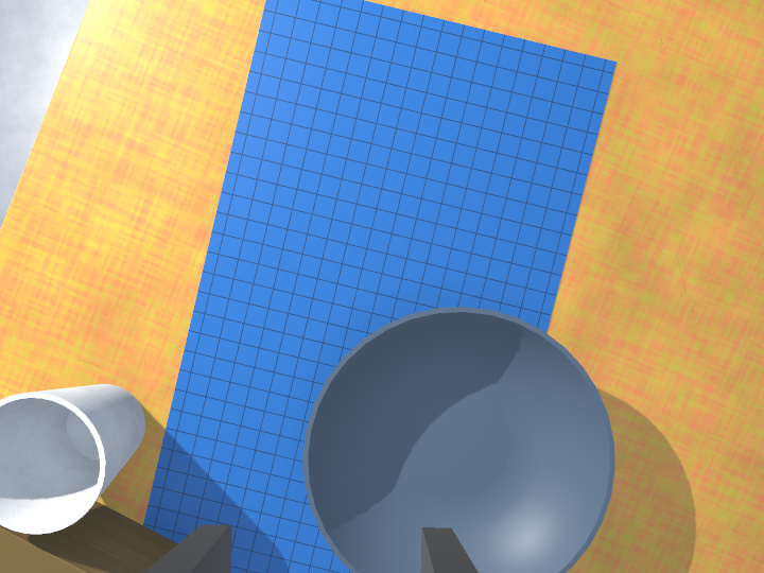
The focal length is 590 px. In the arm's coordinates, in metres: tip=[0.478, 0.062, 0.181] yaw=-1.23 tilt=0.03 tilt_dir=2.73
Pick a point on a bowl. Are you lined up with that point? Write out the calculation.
Bowl: pixel (459, 446)
Where the gripper would land: (367, 369)
Error right in the image ≈ 0.060 m
Error up in the image ≈ -0.052 m
Image right, in the arm's axes = (cos(yaw), sin(yaw)) = (cos(-1.23), sin(-1.23)) = (0.334, -0.942)
Image up, in the arm's axes = (-sin(yaw), cos(yaw)) = (0.942, 0.334)
Move = error right × image right + error up × image up = 0.060 × (0.334, -0.942) + (-0.052) × (0.942, 0.334) = (-0.029, -0.074) m
New position = tip + move = (0.478, 0.062) + (-0.029, -0.074) = (0.449, -0.012) m
Distance to move = √((-0.029)² + (-0.074)²) = 0.079 m
Lined up (within 0.02 m)? 0.079 ≥ 0.02, so no
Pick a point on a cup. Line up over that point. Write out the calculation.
Cup: pixel (63, 452)
Where the gripper would land: (367, 369)
Error right in the image ≈ -0.193 m
Error up in the image ≈ -0.060 m
Image right, in the arm's axes = (cos(yaw), sin(yaw)) = (cos(-1.23), sin(-1.23)) = (0.334, -0.942)
Image up, in the arm's axes = (-sin(yaw), cos(yaw)) = (0.942, 0.334)
Move = error right × image right + error up × image up = -0.193 × (0.334, -0.942) + (-0.060) × (0.942, 0.334) = (-0.121, 0.162) m
New position = tip + move = (0.478, 0.062) + (-0.121, 0.162) = (0.357, 0.224) m
Distance to move = √((-0.121)² + 0.162²) = 0.202 m
Lined up to begin with (within 0.02 m)? 0.202 ≥ 0.02, so no
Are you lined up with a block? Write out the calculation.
Block: pixel (85, 547)
Where the gripper would land: (367, 369)
Error right in the image ≈ -0.162 m
Error up in the image ≈ -0.104 m
Image right, in the arm's axes = (cos(yaw), sin(yaw)) = (cos(-1.23), sin(-1.23)) = (0.334, -0.942)
Image up, in the arm's axes = (-sin(yaw), cos(yaw)) = (0.942, 0.334)
Move = error right × image right + error up × image up = -0.162 × (0.334, -0.942) + (-0.104) × (0.942, 0.334) = (-0.152, 0.118) m
New position = tip + move = (0.478, 0.062) + (-0.152, 0.118) = (0.326, 0.180) m
Distance to move = √((-0.152)² + 0.118²) = 0.192 m
Lined up (within 0.02 m)? 0.192 ≥ 0.02, so no
